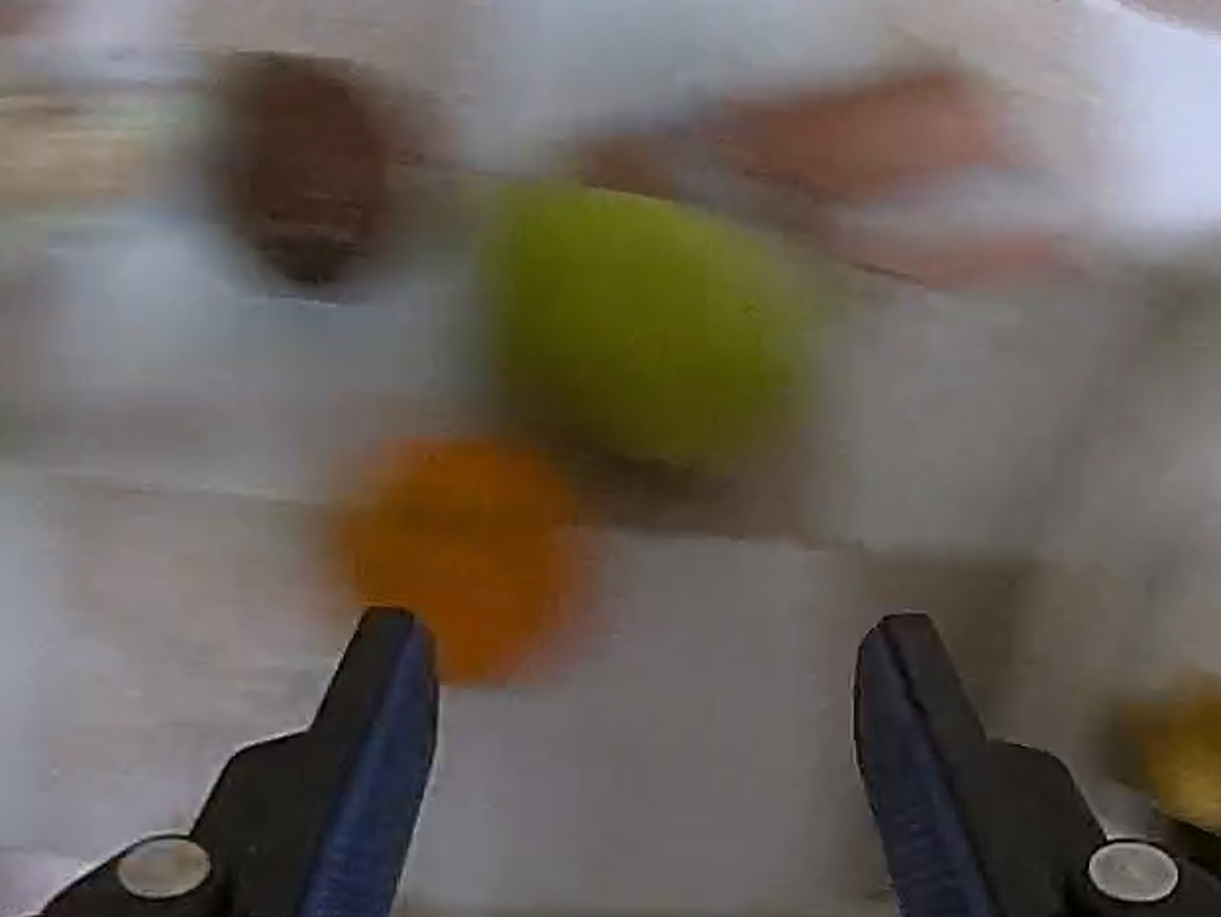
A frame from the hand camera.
[request] After turning the image a quarter turn clockwise, would the green fruit at pixel (650, 328) sit below or above the orange at pixel (466, 533)?
[reply] Below
[request] If you edit the photo so the green fruit at pixel (650, 328) and the orange at pixel (466, 533) trade places, would the green fruit at pixel (650, 328) then be on the right or left of the orange at pixel (466, 533)?
[reply] Left
